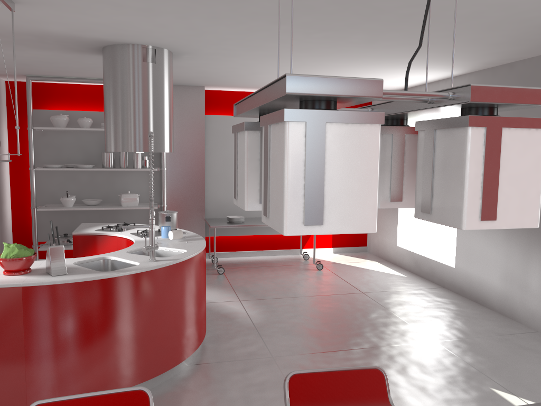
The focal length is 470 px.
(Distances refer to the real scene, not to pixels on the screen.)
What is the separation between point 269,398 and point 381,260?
4.53 metres

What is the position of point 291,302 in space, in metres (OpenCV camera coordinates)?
(0.23, 1.11, 5.25)

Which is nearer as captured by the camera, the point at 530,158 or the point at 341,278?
the point at 530,158

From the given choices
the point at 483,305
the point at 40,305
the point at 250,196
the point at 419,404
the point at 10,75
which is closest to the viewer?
the point at 250,196

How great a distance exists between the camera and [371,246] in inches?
309

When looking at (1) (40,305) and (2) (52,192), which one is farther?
(2) (52,192)

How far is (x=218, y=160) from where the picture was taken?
695cm

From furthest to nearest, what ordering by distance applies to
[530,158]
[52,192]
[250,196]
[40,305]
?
1. [52,192]
2. [40,305]
3. [250,196]
4. [530,158]

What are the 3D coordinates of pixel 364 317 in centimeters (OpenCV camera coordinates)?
(96, 117, 479)

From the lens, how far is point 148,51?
4.20 m

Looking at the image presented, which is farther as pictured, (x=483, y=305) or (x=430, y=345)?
(x=483, y=305)

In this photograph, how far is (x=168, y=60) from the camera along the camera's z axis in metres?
4.37

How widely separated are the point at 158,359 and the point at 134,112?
217 centimetres

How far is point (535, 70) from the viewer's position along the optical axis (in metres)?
4.45

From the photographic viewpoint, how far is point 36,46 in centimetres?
428

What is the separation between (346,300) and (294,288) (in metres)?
0.74

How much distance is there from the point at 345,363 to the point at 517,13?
111 inches

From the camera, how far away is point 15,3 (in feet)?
9.96

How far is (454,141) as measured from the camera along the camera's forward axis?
0.52 meters

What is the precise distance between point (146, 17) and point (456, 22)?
2209 millimetres

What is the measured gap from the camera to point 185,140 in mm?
6736

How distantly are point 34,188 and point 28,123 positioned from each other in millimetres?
833

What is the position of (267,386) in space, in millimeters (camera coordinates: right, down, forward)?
(-21, 1310, 3342)
